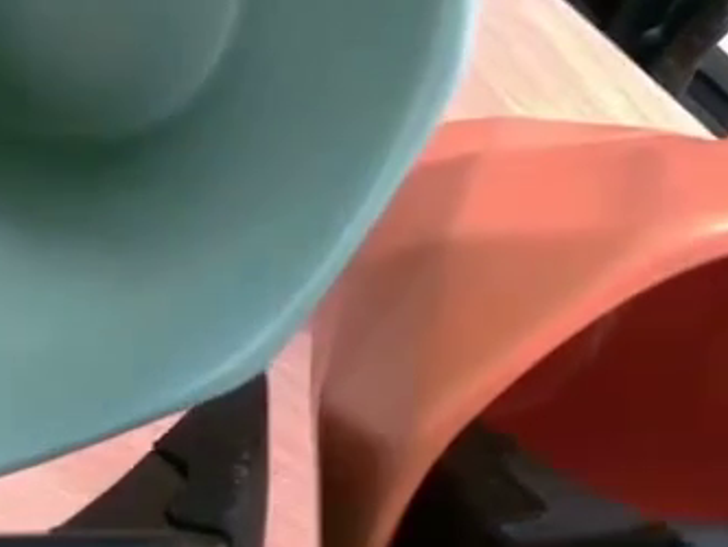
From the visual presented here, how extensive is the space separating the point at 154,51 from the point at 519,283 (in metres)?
0.086

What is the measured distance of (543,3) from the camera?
0.149 m

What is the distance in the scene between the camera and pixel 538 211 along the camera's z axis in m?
0.087

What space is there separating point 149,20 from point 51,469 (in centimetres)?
11.0

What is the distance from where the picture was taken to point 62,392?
62mm

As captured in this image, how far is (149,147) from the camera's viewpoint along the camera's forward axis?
0.122 meters

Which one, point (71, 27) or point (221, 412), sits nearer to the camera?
point (221, 412)

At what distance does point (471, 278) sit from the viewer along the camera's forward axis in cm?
8.3

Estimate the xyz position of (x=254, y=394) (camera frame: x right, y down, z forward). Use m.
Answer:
(-0.014, 0.015, 0.088)

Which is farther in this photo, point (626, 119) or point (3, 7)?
point (626, 119)

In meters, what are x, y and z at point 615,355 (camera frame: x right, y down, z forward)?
(0.052, 0.017, 0.159)

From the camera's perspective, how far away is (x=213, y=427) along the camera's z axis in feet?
0.255

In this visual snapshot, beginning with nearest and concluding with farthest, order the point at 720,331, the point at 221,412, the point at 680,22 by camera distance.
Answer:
the point at 221,412 < the point at 720,331 < the point at 680,22

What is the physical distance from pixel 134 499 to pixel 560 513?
0.123 feet

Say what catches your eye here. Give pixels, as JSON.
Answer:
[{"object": "orange mug", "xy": [676, 289]}]

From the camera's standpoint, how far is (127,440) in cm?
16.7

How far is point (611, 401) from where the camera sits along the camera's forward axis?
0.157 m

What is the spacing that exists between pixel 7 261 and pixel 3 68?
0.175ft
